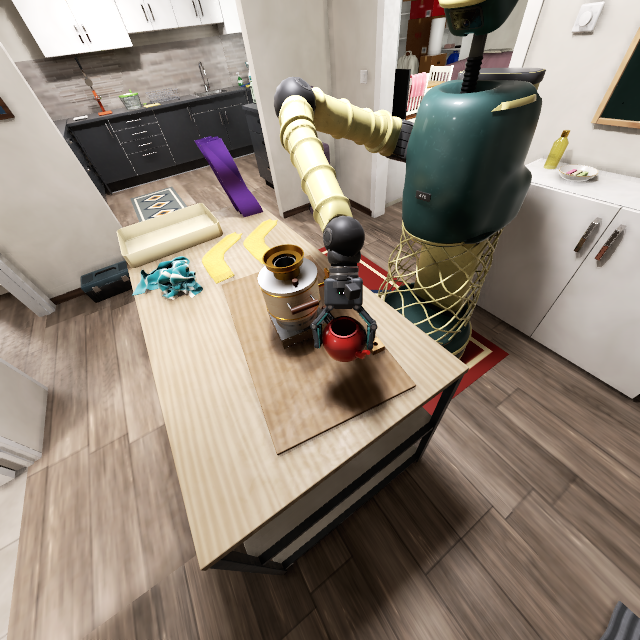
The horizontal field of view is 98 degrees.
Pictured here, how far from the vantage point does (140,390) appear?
1.698 meters

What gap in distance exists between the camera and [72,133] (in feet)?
12.439

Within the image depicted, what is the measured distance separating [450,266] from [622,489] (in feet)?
3.798

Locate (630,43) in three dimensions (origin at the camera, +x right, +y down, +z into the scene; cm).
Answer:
(124.0, -110.5, 110.4)

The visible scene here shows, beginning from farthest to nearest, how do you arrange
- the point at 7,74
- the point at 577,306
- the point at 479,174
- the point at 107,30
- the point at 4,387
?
1. the point at 107,30
2. the point at 7,74
3. the point at 4,387
4. the point at 577,306
5. the point at 479,174

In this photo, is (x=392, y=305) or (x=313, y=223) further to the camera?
(x=313, y=223)

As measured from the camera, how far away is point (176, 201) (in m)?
3.744

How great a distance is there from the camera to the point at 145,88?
412.5 cm

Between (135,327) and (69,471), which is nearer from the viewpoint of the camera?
(69,471)

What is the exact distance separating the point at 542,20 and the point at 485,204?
1.110m

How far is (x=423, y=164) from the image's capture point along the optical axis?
3.095 ft

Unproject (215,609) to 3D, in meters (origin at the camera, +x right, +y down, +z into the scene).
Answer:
(-0.381, 1.057, 1.009)

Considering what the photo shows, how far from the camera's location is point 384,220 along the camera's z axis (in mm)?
2854

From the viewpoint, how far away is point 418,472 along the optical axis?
4.099 feet

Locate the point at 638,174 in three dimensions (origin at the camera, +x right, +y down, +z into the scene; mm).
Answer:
(1430, -653, 1242)

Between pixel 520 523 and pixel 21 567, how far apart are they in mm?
2047

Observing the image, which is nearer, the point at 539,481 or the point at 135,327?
the point at 539,481

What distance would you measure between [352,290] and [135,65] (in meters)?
5.633

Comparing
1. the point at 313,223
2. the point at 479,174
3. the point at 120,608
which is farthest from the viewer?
the point at 313,223

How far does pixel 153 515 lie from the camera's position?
1.233 metres

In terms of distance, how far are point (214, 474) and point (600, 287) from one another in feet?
5.655

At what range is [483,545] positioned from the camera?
1.059 meters

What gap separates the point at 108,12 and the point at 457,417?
5.700 metres
